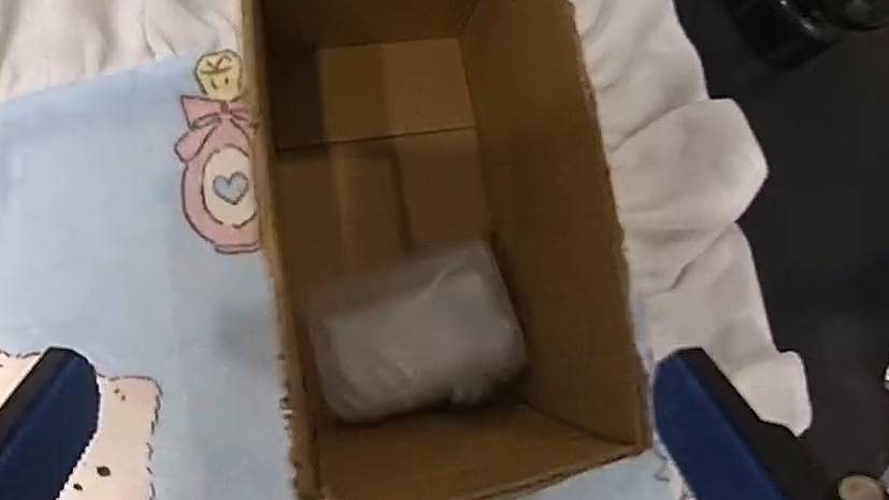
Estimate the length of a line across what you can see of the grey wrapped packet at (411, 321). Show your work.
True size: about 6.9 cm
Edge pixels: (399, 261), (430, 407)
Apparent size = sqrt((430 - 399)^2 + (407 - 261)^2) = 149 px
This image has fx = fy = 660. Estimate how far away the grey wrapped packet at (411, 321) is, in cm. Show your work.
Distance from the camera = focal length * true size / apparent size = 660 * 6.9 / 149 = 30.6 cm
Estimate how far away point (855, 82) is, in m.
0.380
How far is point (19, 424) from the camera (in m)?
0.082
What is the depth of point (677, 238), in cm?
32.3
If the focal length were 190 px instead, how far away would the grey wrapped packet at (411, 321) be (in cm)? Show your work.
Distance from the camera = focal length * true size / apparent size = 190 * 6.9 / 149 = 8.8 cm
